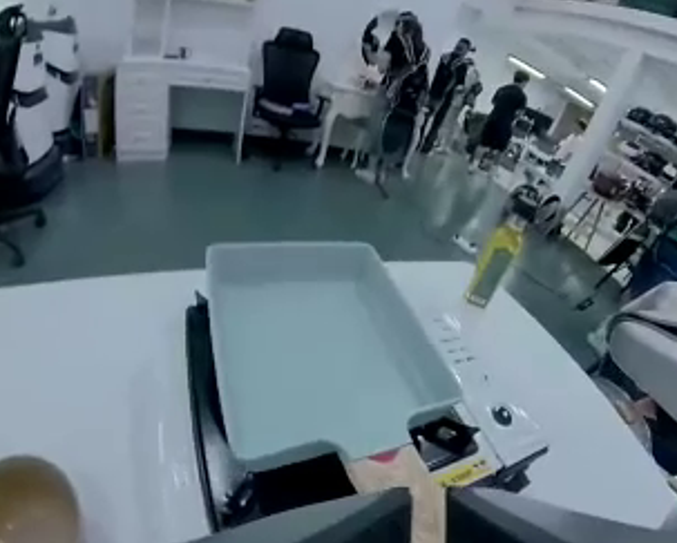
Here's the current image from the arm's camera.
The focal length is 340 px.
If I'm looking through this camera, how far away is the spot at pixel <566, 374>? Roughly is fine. About 44 centimeters.
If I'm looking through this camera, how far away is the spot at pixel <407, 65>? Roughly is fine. About 259 centimeters.
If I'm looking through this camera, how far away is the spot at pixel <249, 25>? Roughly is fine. About 267 centimeters.
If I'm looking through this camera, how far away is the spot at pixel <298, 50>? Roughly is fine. About 286 centimeters.
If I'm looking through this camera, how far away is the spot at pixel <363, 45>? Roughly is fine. About 302 centimeters.
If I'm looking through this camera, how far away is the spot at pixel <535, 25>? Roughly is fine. About 371 centimeters.
